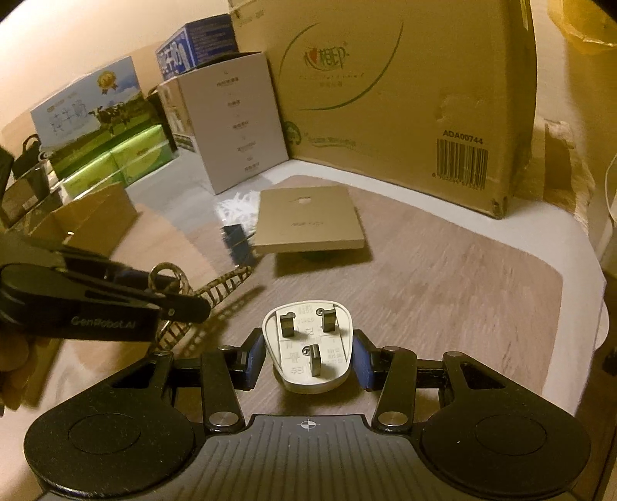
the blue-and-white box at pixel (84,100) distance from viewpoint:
41.7 cm
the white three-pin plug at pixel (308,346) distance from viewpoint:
12.9 cm
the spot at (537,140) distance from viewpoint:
37.3 cm
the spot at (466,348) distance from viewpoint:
16.0 cm
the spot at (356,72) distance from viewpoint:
25.4 cm
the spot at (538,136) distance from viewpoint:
38.7 cm
